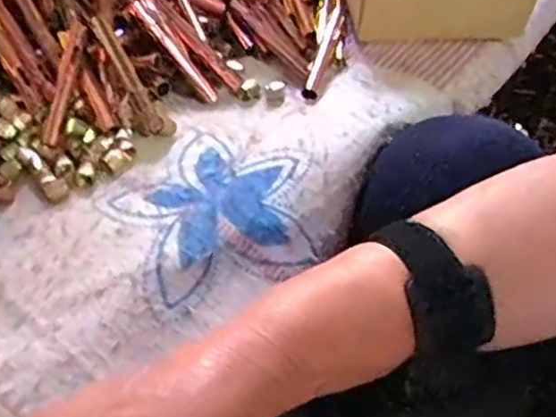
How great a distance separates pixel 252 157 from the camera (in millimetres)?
417

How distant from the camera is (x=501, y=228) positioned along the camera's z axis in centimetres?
29.4

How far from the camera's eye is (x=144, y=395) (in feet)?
0.781

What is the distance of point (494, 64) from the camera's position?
0.522 meters

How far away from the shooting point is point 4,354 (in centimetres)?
33.5

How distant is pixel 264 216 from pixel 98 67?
0.153m

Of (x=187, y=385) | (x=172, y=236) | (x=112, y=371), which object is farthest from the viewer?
(x=172, y=236)

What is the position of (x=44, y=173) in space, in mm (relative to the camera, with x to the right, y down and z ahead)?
(-144, -21, 412)

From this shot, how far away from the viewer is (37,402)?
1.045 ft

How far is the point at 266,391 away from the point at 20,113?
10.53 inches

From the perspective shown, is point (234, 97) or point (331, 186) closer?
point (331, 186)

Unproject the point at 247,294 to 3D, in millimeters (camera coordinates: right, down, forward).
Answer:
(-17, 47, 370)

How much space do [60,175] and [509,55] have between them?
0.349m

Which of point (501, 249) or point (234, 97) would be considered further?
point (234, 97)

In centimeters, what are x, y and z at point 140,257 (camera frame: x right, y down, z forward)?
(-7.5, 2.7, 36.5)

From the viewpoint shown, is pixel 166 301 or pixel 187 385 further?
pixel 166 301

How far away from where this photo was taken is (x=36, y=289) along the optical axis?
0.359 metres

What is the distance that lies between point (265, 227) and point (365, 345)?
0.127 meters

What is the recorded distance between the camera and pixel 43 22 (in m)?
0.437

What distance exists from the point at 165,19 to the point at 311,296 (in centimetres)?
26.8

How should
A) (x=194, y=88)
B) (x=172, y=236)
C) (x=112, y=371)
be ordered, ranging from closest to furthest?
(x=112, y=371)
(x=172, y=236)
(x=194, y=88)

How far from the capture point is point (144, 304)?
1.156 feet

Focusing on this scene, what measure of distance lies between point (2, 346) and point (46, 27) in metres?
0.213
